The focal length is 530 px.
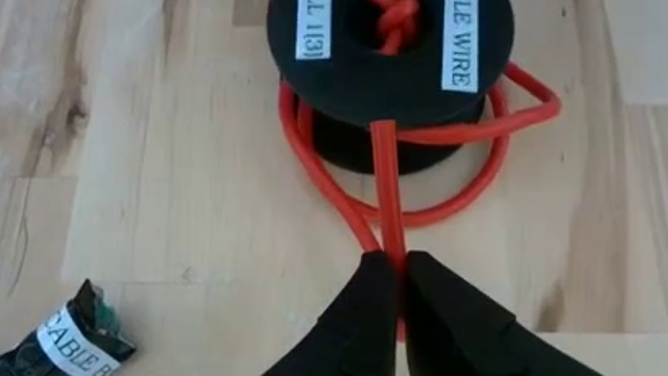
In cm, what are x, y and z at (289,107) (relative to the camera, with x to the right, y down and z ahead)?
(-1.3, -2.5, 16.1)

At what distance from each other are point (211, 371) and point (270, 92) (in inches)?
3.46

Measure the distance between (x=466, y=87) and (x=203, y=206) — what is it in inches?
3.32

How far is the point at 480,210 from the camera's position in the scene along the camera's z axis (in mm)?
160

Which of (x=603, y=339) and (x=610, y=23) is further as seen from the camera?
(x=610, y=23)

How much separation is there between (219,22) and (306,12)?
0.053m

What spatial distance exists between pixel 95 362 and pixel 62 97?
0.294 ft

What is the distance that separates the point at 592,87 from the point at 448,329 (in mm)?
136

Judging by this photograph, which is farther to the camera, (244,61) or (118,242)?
(244,61)

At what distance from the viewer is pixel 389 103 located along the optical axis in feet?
0.440

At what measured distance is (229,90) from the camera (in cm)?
17.5

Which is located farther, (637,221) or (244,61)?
(244,61)

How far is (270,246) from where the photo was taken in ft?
0.514

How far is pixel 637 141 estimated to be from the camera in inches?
6.55

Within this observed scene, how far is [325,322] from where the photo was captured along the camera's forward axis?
0.236 ft

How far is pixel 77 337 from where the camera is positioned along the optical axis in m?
0.129

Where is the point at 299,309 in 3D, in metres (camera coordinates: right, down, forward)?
(-0.010, 0.034, 0.150)

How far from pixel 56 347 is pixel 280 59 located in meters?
0.091

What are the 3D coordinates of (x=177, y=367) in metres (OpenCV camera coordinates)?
(-0.043, 0.049, 0.145)

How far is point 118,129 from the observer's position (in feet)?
0.560

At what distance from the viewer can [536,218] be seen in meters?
0.159
